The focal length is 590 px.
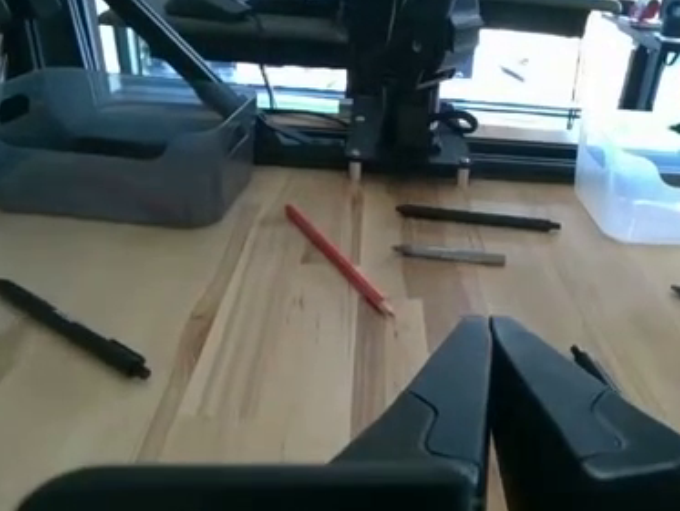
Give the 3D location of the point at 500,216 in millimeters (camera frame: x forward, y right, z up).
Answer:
(507, 142, 35)

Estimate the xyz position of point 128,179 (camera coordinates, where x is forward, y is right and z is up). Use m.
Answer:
(0.467, -0.155, 0.057)

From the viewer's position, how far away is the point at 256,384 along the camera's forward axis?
0.338 m

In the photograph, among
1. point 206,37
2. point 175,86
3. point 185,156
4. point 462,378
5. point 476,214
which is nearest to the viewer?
point 462,378

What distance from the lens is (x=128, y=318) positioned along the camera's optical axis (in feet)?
1.274

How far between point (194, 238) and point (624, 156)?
354 millimetres

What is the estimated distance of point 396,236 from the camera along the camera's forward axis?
48.6 cm

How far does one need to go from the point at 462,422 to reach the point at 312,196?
0.491 m

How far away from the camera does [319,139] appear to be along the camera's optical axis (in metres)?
0.609

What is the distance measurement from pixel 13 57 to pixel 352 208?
325 millimetres

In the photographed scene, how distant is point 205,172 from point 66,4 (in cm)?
24.1

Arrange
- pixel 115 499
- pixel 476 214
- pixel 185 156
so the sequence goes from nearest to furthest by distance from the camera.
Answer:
pixel 115 499 → pixel 185 156 → pixel 476 214

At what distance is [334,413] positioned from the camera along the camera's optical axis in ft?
1.045

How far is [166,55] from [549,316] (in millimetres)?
404

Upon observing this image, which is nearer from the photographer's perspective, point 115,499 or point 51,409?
point 115,499

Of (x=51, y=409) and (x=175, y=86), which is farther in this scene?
(x=175, y=86)

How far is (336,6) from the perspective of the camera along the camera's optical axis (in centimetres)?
95.0

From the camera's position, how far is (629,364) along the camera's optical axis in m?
0.351

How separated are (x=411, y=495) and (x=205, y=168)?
1.467ft

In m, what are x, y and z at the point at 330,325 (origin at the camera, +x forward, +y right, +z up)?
(0.384, -0.004, -0.045)

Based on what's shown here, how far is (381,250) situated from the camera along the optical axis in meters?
0.468

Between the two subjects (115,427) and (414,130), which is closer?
(115,427)

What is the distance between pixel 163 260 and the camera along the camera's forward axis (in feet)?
1.470
